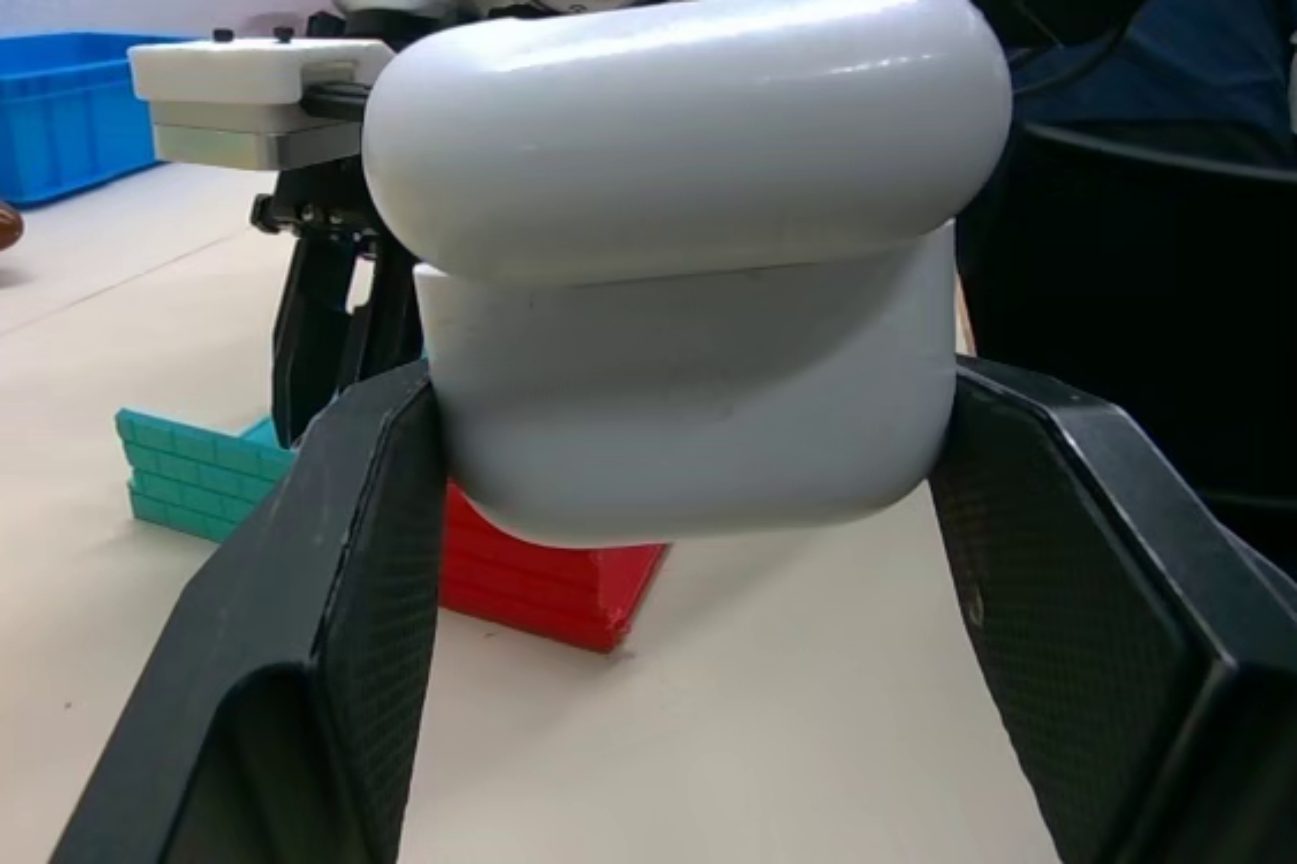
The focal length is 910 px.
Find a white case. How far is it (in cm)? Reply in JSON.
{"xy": [692, 252], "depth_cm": 7.6}
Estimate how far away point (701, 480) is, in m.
0.086
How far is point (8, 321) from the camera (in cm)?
39.6
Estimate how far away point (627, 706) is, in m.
0.210
